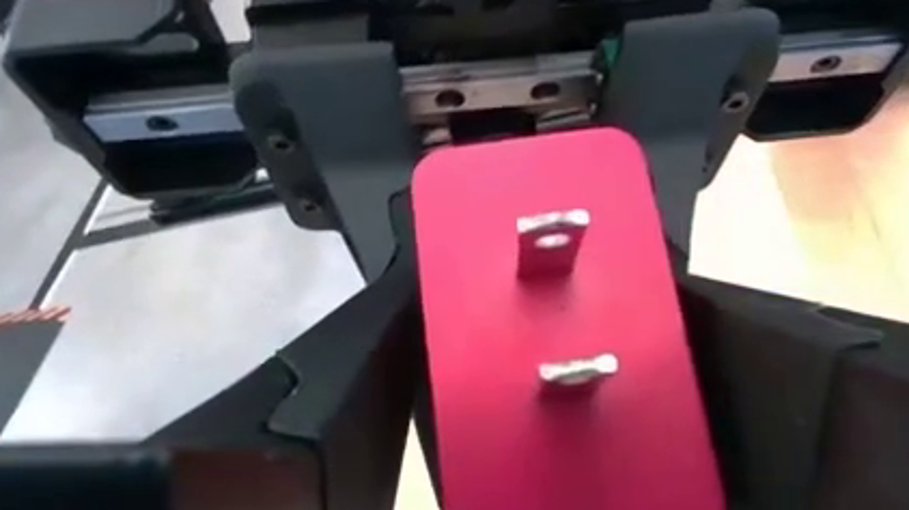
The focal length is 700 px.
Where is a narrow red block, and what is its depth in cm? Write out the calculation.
Position in the image: (576, 463)
Edges: (430, 368), (684, 334)
Span in the image = √((684 - 430)² + (368 - 334)²) = 256 px
Actual span ≈ 2.9 cm
Distance = focal length × actual span / span in the image = 700 × 2.9 / 256 = 7.9 cm
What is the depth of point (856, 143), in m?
0.491
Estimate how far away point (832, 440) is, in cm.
5.8
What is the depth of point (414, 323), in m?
0.096
